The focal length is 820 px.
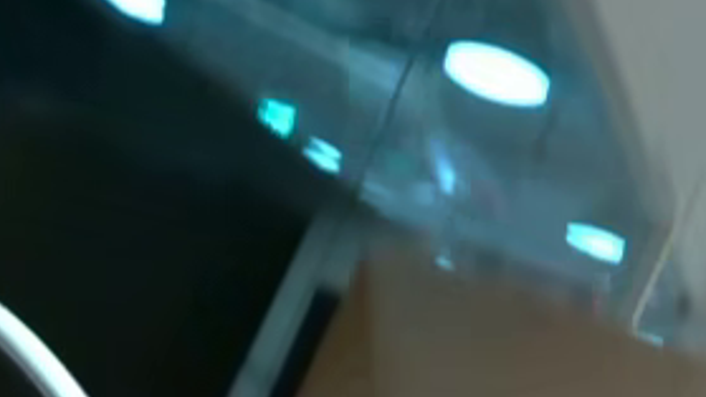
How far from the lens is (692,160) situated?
2609 millimetres

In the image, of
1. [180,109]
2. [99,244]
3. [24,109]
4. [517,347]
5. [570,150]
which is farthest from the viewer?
[570,150]

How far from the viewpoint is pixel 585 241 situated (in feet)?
8.64

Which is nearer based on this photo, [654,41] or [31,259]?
[31,259]

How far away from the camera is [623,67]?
5.747 feet

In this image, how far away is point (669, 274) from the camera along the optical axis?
293.0 cm

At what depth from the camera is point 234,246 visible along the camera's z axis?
100.8 centimetres

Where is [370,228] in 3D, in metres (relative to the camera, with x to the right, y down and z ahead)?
(0.020, 0.044, 1.192)

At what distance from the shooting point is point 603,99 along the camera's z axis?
1854 millimetres

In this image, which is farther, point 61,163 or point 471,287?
point 471,287

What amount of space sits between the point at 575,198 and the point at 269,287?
1463mm

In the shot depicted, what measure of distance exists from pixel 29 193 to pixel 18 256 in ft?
0.20

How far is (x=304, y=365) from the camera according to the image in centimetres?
107.1

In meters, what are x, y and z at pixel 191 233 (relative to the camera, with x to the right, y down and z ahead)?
(-0.188, 0.041, 0.935)

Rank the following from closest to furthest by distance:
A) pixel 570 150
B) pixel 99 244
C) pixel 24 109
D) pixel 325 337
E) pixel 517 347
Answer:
pixel 24 109, pixel 99 244, pixel 517 347, pixel 325 337, pixel 570 150

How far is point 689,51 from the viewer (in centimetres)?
215.3

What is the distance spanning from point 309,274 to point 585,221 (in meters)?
1.61

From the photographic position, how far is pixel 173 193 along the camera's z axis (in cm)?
89.4

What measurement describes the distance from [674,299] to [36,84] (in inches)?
114.47

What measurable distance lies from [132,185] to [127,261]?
0.08m

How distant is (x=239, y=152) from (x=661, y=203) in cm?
177.6

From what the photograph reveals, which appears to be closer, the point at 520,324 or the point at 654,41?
the point at 520,324

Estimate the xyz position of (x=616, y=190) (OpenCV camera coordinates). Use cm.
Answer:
(69.3, -1.7, 240.2)
